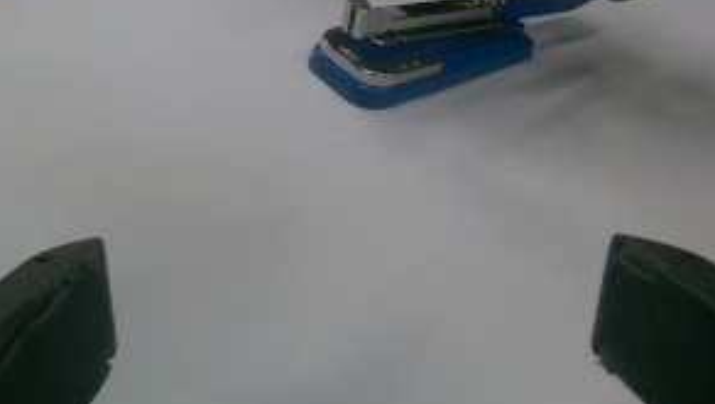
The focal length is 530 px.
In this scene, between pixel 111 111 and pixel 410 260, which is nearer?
pixel 410 260

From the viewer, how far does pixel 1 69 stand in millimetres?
237

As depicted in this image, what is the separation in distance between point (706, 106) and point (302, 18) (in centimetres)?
23.7

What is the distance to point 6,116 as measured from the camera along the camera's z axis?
21.3 cm

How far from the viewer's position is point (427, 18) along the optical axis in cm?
27.8

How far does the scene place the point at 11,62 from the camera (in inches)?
9.55

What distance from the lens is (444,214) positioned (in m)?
0.22

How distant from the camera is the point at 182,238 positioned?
18.3cm

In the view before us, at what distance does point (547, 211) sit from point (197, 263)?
0.14 m

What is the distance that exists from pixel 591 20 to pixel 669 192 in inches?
7.18

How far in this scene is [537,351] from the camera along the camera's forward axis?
176 millimetres

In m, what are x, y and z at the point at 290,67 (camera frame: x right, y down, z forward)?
(-0.036, -0.071, 0.281)

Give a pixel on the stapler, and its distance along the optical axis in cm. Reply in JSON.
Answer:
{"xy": [422, 47], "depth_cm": 28.2}

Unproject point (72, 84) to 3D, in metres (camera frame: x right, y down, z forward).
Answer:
(-0.134, -0.055, 0.238)

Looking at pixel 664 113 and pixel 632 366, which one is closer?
pixel 632 366

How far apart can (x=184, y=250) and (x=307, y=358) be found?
58 millimetres

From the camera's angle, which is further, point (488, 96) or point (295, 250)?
point (488, 96)

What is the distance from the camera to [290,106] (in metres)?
0.25
